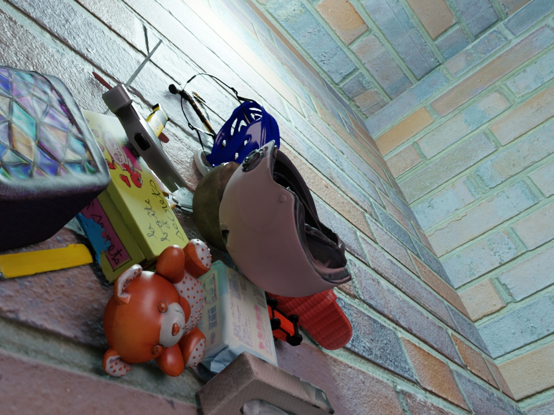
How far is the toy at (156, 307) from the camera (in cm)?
62.3
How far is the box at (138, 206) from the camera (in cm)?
70.2
